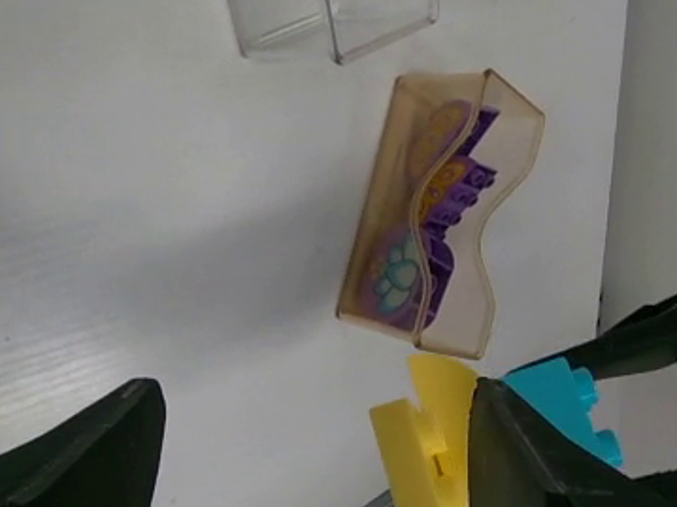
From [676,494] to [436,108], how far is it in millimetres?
308

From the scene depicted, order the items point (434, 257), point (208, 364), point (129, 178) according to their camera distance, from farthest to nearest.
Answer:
point (434, 257) > point (208, 364) > point (129, 178)

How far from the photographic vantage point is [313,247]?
427mm

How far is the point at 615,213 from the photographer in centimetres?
81.5

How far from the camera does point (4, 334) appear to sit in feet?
0.967

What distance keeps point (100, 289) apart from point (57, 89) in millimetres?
86

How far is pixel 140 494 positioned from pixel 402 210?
1.134ft

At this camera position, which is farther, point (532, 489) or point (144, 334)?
point (144, 334)

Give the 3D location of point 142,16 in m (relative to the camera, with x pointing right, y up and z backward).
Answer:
(-0.084, 0.101, -0.322)

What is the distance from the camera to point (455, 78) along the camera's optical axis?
430 millimetres

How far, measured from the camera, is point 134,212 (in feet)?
1.093

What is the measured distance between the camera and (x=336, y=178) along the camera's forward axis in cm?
43.3

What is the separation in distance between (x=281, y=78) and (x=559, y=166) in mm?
338

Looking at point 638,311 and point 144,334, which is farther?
point 144,334

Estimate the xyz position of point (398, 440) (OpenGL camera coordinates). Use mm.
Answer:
(14, -43, -167)

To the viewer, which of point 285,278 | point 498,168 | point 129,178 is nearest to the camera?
point 129,178

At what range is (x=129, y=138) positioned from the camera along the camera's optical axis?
32.5 cm

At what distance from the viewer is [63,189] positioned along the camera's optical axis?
0.306 meters

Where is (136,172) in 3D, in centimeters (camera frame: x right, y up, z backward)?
(-9.0, 3.6, -33.1)

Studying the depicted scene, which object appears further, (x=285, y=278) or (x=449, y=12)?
(x=449, y=12)

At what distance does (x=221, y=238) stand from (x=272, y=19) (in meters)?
0.111

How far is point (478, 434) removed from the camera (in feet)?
0.413

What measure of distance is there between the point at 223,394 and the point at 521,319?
1.102 ft
